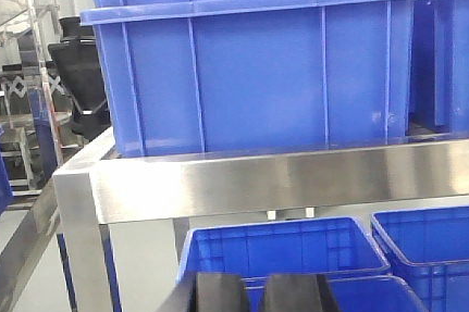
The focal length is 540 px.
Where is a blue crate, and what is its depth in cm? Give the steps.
Location: (288, 72)
Opposite edges: (107, 86), (409, 62)
Size in the image = sqrt((409 - 107)**2 + (86 - 62)**2) = 303 px
True size ~ 31.6 cm
Distance = focal length * true size / size in the image = 540 * 31.6 / 303 = 56.3 cm
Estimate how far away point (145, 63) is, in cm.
55.7
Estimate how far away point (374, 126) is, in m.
0.576
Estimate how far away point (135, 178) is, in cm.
53.6
